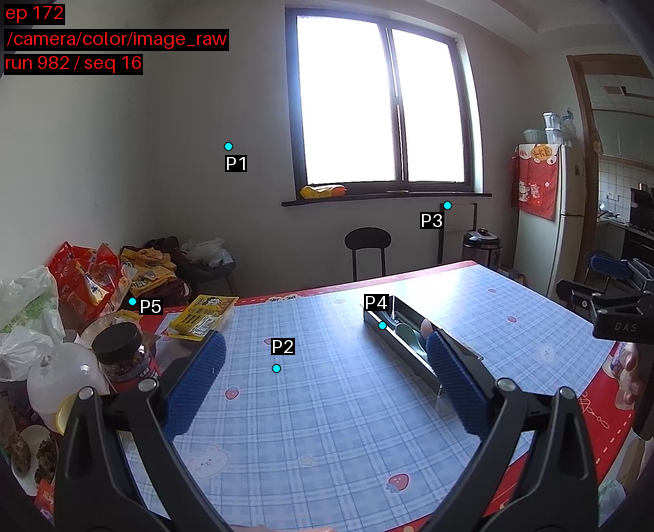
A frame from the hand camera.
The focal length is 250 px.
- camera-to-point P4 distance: 0.47 m
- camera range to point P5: 0.67 m
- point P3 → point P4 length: 1.43 m
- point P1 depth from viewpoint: 1.19 m
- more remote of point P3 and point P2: Point P3
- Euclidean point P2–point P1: 1.21 m
